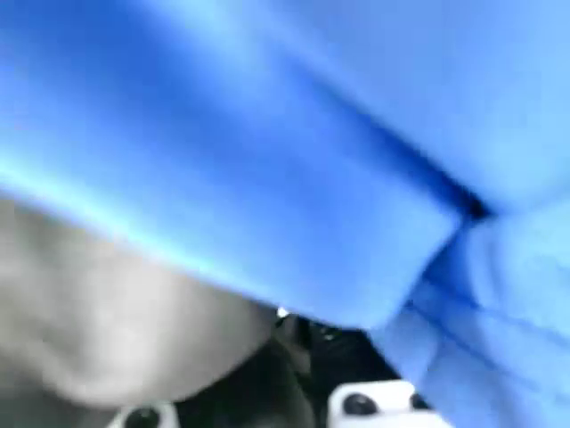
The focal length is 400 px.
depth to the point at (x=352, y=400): 0.074 m.
